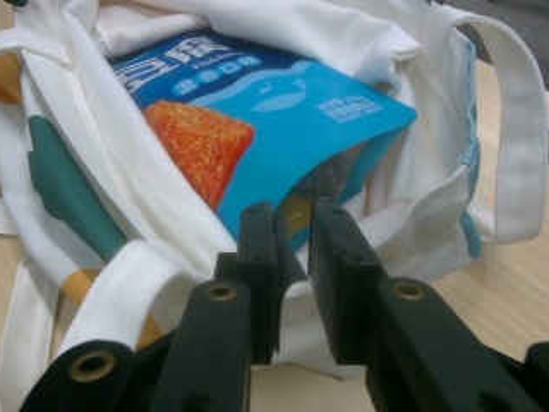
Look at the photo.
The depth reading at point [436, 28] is 20 cm.
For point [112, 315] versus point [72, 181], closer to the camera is point [112, 315].
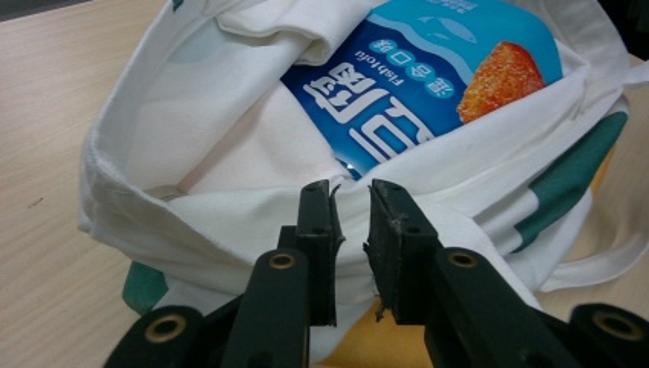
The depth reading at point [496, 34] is 22 cm.
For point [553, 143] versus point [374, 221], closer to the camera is point [374, 221].
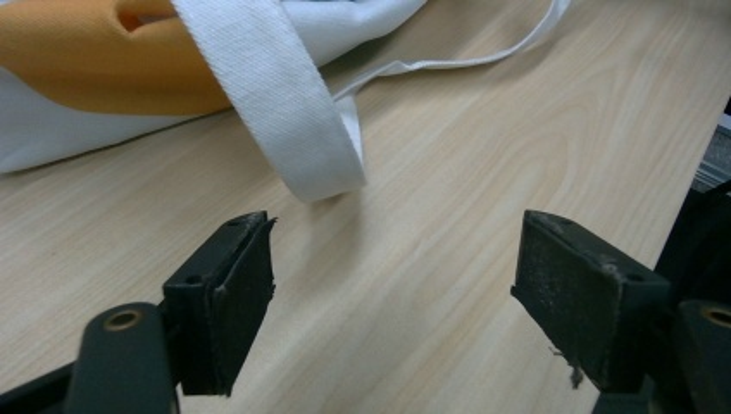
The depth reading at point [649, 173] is 19 cm.
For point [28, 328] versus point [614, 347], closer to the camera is point [614, 347].
